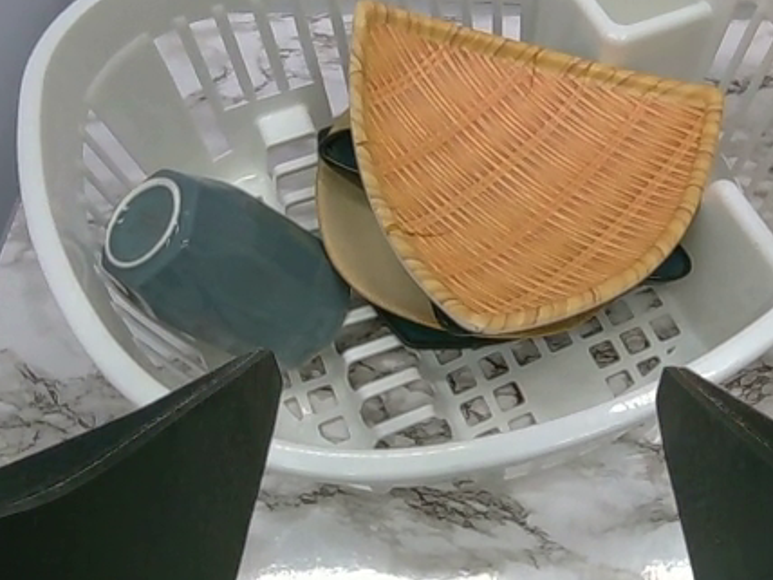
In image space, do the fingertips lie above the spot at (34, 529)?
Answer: yes
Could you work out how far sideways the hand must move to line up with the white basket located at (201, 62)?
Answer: 16.5 centimeters left
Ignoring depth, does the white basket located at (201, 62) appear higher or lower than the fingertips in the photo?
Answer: higher
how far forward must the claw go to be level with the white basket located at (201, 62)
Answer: 29.5 centimeters
